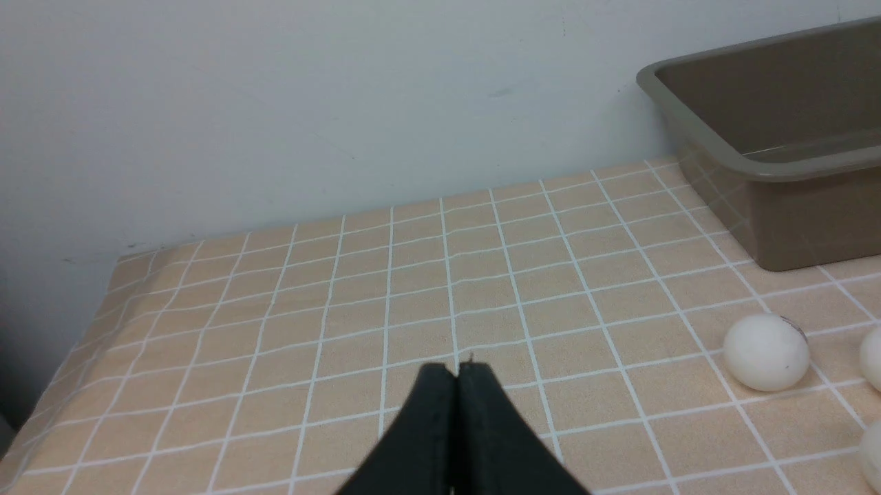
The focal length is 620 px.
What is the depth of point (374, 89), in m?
0.56
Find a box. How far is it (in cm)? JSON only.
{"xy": [778, 165], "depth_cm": 34.8}
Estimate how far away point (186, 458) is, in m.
0.38
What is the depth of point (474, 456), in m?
0.09
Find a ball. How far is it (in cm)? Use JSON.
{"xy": [765, 352], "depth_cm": 31.5}
